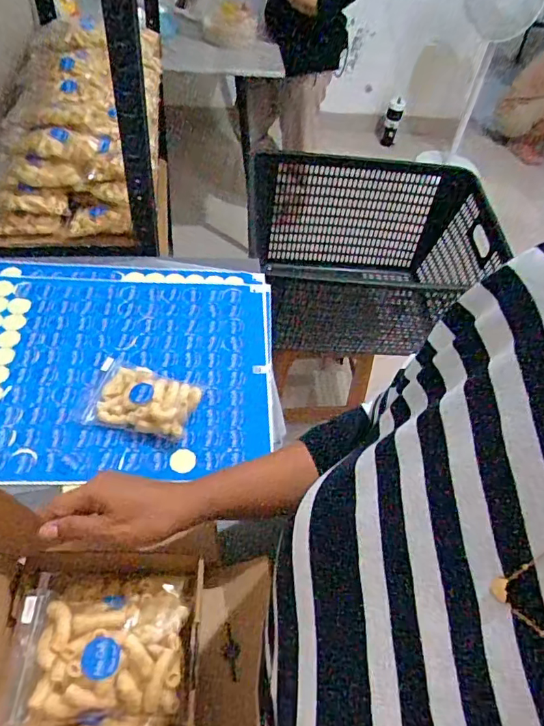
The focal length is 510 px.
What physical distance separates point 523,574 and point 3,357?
2.065 feet

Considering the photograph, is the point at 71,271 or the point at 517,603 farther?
the point at 71,271

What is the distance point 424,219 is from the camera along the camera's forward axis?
1.258 m

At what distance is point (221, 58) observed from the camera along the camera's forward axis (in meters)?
1.461

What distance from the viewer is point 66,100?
0.882 metres

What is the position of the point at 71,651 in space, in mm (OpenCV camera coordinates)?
(-158, 227, 400)

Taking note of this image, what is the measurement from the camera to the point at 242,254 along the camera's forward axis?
2.007m

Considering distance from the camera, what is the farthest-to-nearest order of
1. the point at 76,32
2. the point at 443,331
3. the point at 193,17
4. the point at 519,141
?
1. the point at 519,141
2. the point at 193,17
3. the point at 76,32
4. the point at 443,331

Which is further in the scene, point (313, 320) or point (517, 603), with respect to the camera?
point (313, 320)

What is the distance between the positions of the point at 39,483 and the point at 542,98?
2555 mm

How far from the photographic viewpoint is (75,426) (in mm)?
603

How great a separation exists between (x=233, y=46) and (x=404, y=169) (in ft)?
2.330

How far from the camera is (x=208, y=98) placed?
171.4 cm

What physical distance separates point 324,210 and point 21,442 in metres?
0.924

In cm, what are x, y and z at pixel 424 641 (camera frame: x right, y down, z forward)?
(7.0, 12.8, 23.4)

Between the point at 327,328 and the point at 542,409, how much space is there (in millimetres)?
829

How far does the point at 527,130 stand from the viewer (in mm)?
2329

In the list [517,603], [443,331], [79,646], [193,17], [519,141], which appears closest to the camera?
[517,603]

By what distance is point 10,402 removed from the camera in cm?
61.0

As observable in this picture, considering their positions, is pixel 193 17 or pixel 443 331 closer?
pixel 443 331

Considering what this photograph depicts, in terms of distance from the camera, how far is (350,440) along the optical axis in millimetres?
471

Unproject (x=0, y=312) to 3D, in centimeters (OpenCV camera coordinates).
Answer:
(-36.7, -6.9, 68.7)

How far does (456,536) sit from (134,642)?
0.295m
